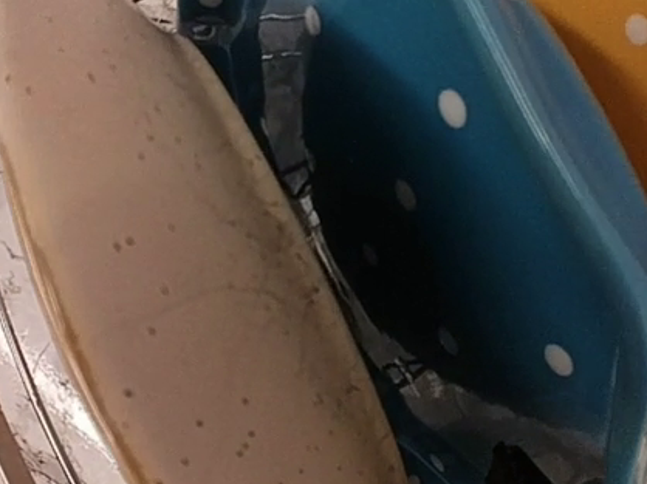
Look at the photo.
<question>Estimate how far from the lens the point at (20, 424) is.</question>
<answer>23 centimetres</answer>
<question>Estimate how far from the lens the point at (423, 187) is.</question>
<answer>10 centimetres</answer>
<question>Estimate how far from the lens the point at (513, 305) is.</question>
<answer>9 centimetres</answer>
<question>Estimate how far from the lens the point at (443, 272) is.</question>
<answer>11 centimetres</answer>
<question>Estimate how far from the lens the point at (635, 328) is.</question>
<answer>5 centimetres</answer>
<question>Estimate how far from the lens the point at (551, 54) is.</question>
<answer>6 centimetres</answer>
